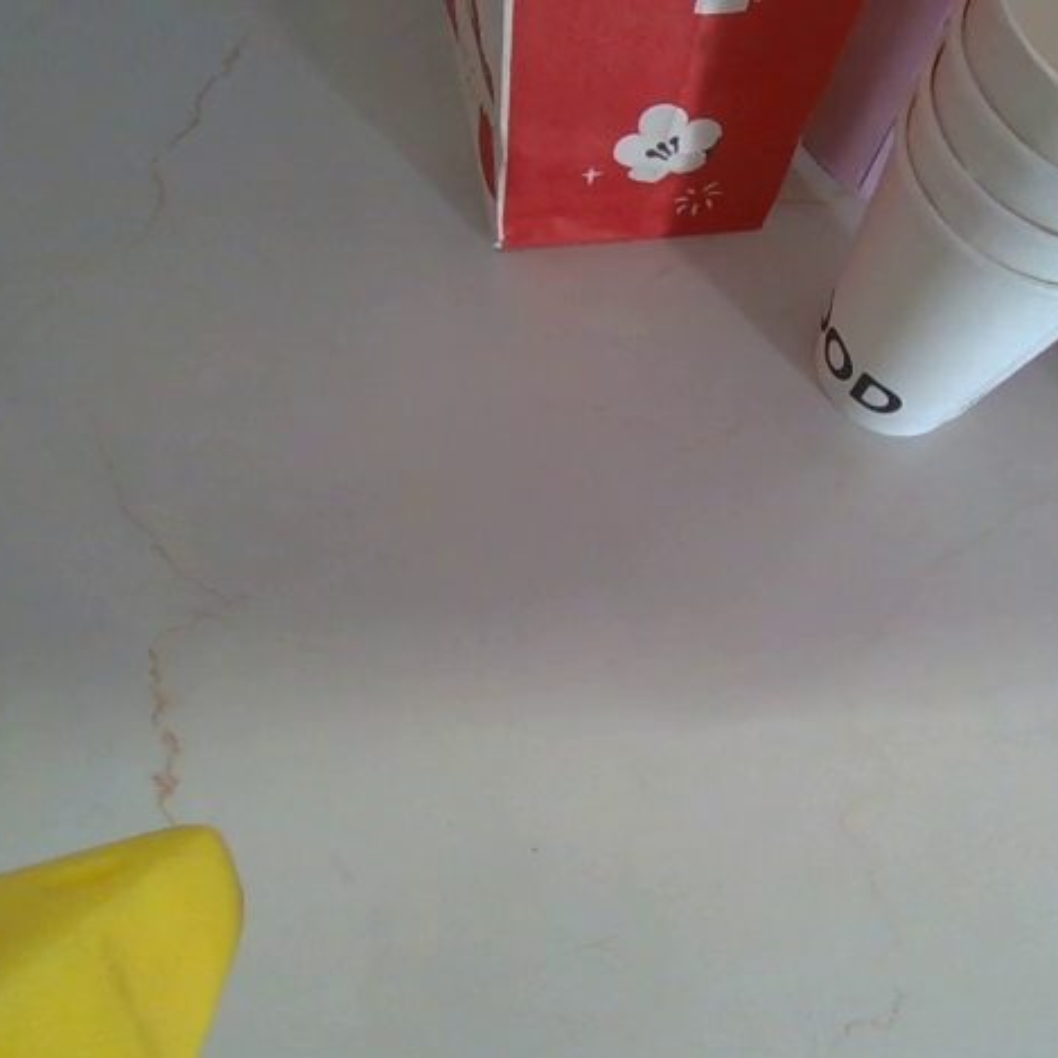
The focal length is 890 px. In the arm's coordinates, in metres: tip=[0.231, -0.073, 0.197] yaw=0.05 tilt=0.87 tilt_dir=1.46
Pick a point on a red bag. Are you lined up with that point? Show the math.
Red bag: pixel (646, 118)
Going straight down, the gripper lands at: (554, 900)
Error right in the picture: about 0.016 m
Error up in the picture: about 0.233 m
Picture right, in the arm's axes = (cos(yaw), sin(yaw)) = (cos(0.05), sin(0.05)) = (0.999, 0.050)
Picture up, in the arm's axes = (-sin(yaw), cos(yaw)) = (-0.050, 0.999)
Move = error right * picture right + error up * picture up = 0.016 * (0.999, 0.050) + 0.233 * (-0.050, 0.999) = (0.004, 0.234) m
Target = tip + move = (0.231, -0.073) + (0.004, 0.234) = (0.235, 0.161) m
Distance to move = sqrt(0.004^2 + 0.234^2) = 0.234 m
Lined up (within 0.02 m)? 0.234 >= 0.02, so no
